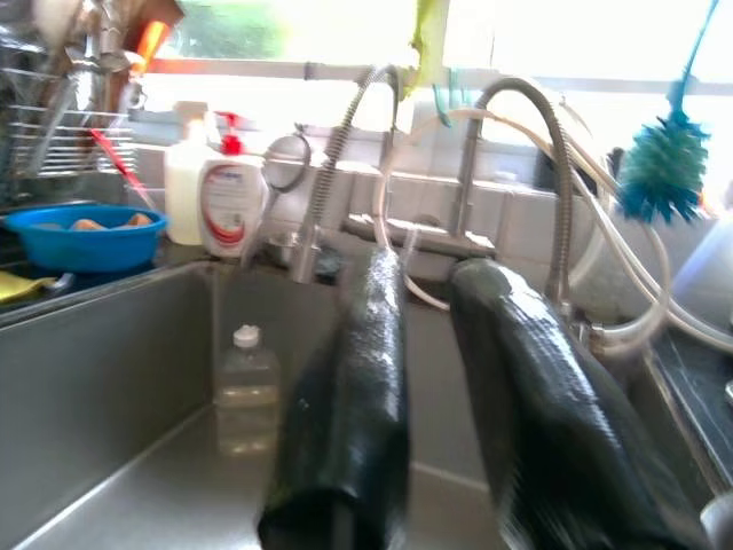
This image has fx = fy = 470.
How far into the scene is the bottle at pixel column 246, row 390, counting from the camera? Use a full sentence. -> Relative to the camera, the bottle at pixel column 246, row 390 sits at a depth of 0.565 m.
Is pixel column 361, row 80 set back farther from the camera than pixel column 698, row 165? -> Yes
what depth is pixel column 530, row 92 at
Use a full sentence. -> The camera is separated from pixel column 530, row 92 by 0.413 m.
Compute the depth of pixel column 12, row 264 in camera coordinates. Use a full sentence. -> The camera's distance to pixel column 12, row 264 comes out to 0.518 m.
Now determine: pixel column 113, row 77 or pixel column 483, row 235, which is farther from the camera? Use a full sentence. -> Between pixel column 483, row 235 and pixel column 113, row 77, the one that lies farther from the camera is pixel column 113, row 77.
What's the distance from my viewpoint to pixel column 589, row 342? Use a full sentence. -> The estimated depth of pixel column 589, row 342 from the camera is 0.370 m.
